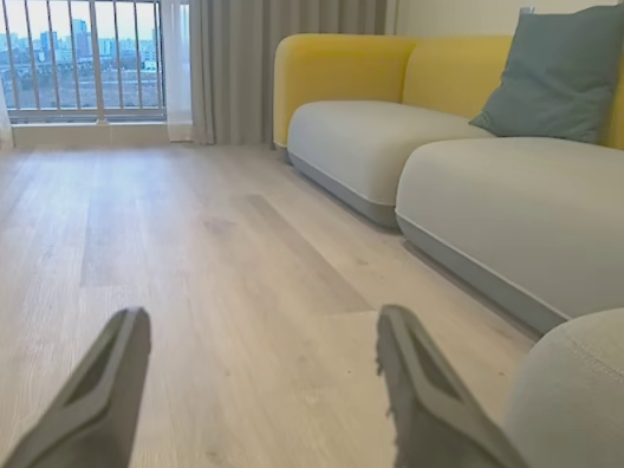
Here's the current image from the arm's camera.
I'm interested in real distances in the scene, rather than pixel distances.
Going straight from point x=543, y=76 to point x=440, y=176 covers 54 centimetres.
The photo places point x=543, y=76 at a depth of 189 centimetres.
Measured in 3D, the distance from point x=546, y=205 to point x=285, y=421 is 72 centimetres.
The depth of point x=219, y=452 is 92 centimetres.
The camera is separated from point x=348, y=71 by 292 centimetres.
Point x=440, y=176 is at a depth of 167 centimetres.
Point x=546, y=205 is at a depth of 126 centimetres.
